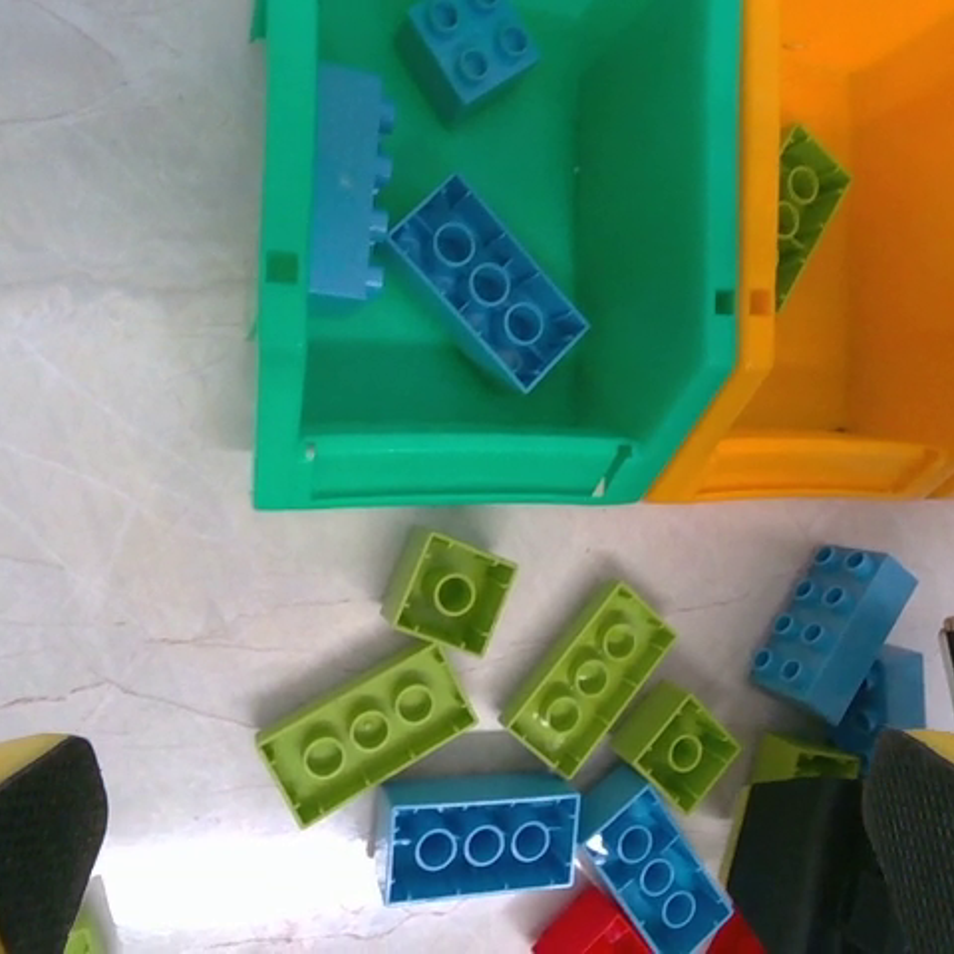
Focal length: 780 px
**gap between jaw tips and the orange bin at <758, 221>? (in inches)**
6.6

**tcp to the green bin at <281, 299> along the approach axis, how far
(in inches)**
4.0

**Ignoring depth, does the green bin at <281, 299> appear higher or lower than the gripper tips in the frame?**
higher

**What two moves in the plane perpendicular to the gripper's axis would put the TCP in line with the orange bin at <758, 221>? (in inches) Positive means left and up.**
-2.9, 1.7

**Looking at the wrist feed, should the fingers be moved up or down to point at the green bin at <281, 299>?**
up

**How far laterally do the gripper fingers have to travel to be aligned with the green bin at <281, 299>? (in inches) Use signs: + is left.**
1.7

